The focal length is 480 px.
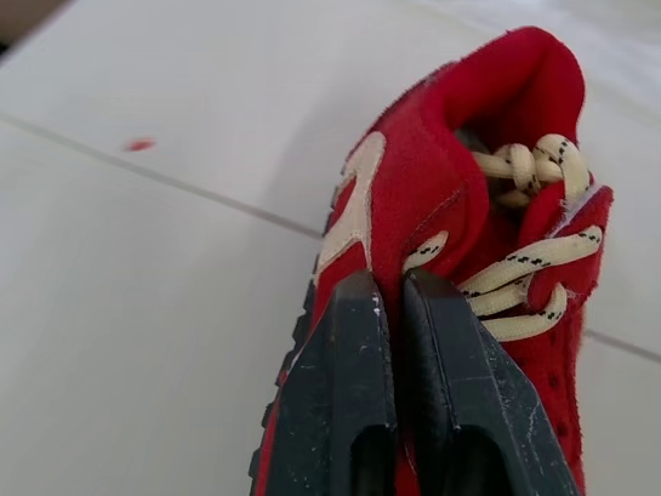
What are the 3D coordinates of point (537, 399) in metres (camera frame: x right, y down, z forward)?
(0.027, 0.020, 0.062)

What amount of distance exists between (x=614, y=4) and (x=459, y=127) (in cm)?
20.2

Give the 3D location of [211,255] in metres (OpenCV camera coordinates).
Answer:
(-0.036, 0.002, 0.145)

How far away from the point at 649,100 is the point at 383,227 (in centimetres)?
19.1

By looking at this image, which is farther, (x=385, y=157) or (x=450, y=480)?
(x=385, y=157)

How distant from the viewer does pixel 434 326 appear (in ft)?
0.234

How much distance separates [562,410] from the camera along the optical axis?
0.097 meters

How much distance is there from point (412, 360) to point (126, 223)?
0.106 m

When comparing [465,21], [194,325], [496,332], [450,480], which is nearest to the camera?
[450,480]

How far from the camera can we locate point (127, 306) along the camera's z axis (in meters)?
0.133

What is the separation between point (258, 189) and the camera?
0.158 meters

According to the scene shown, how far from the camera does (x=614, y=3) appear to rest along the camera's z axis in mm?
250

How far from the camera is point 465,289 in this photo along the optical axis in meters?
0.098

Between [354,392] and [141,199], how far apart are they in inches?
4.49

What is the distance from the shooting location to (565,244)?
0.093 meters

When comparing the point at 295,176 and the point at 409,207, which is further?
the point at 295,176

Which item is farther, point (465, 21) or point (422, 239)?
point (465, 21)

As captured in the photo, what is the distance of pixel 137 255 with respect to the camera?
14.1 cm

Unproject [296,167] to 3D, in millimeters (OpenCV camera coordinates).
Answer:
(-12, -28, 165)

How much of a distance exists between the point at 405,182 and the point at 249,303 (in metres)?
0.063

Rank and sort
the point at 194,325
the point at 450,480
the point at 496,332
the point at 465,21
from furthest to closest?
the point at 465,21 > the point at 194,325 > the point at 496,332 > the point at 450,480

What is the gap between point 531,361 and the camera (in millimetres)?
95

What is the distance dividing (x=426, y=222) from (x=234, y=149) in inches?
3.60
